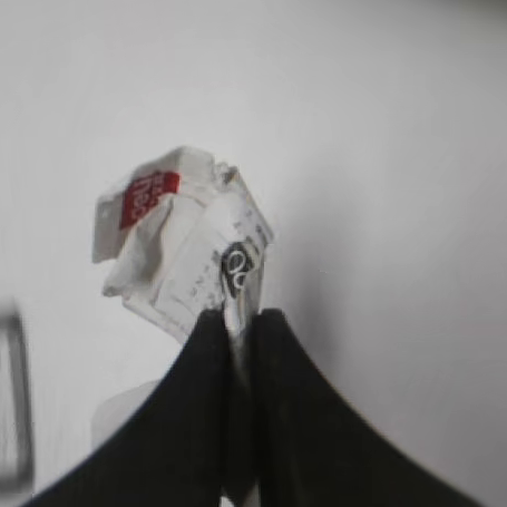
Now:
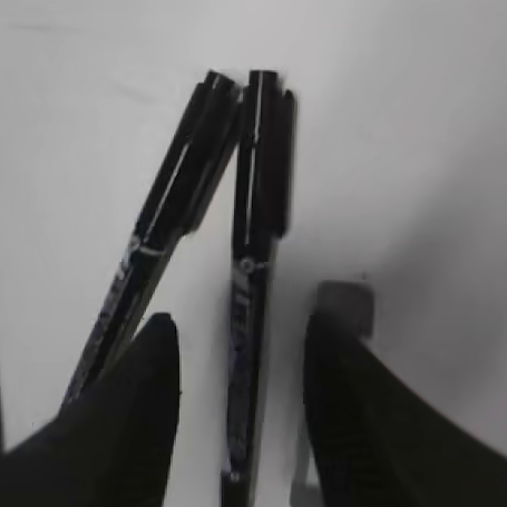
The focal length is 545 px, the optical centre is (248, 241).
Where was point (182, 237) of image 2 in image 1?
out of view
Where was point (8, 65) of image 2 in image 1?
out of view
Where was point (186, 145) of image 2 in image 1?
out of view
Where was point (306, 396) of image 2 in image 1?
on the gripper
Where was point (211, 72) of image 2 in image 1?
out of view
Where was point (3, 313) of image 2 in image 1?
out of view
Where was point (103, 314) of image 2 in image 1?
out of view
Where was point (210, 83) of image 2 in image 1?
out of view
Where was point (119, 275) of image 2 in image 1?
out of view
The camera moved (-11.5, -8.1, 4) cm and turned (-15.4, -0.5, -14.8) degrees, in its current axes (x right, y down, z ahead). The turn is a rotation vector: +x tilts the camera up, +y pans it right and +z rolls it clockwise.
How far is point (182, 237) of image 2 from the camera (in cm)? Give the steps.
Same point in image 1: out of view, so can't triangulate
Depth by eye ≈ 14.9 cm
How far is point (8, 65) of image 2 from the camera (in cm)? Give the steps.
Same point in image 1: out of view, so can't triangulate
Depth by eye ≈ 14.8 cm
